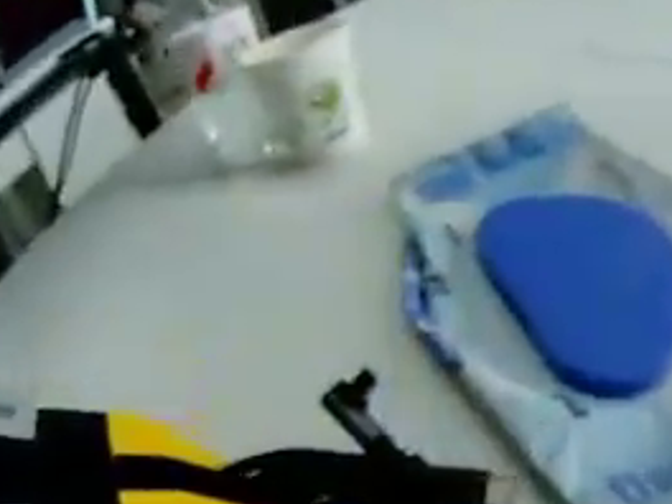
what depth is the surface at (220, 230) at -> Roughly 32.8 centimeters.
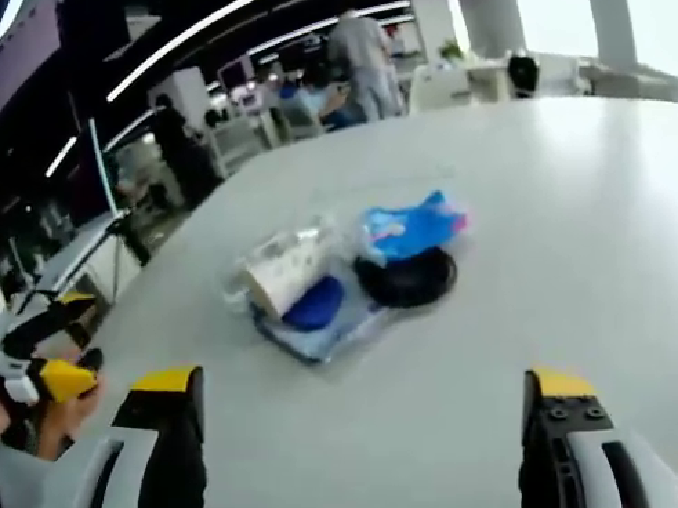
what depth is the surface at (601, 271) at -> Roughly 21.6 centimeters.
